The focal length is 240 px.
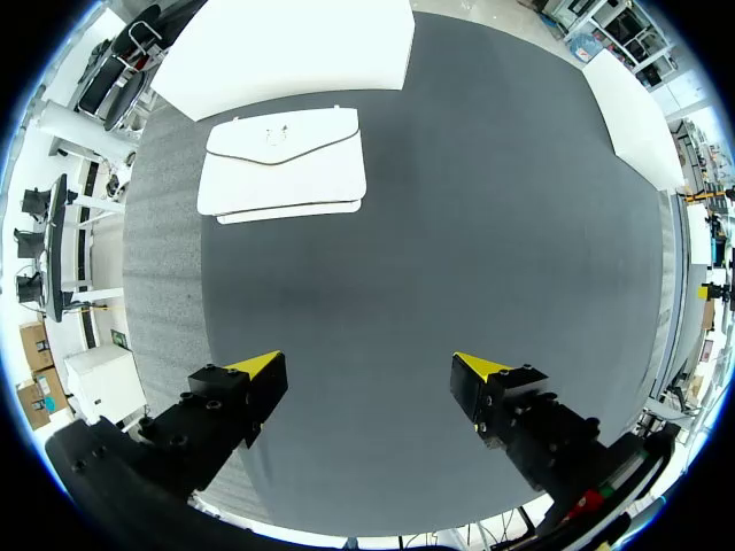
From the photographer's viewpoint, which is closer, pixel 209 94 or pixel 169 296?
pixel 209 94

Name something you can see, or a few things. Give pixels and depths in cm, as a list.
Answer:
- bag [285, 165]: 24.1 cm

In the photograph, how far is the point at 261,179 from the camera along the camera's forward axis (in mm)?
238

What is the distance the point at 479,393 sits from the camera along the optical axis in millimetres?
82

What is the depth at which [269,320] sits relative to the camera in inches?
12.53

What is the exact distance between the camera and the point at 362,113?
306 millimetres

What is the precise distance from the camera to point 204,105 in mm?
261

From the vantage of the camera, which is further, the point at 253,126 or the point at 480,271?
the point at 480,271

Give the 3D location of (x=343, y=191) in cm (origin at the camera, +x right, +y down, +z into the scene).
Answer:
(-2.5, -8.8, 25.0)

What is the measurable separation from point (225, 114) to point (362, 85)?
242 millimetres

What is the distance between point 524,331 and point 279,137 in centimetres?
43.4

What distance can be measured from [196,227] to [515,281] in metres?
0.498

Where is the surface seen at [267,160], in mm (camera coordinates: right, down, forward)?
(-110, -125, 231)

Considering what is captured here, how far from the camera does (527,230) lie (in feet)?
1.021

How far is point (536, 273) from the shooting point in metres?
0.314

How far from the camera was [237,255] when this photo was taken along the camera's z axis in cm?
31.5

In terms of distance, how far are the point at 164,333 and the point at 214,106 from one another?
1.349ft
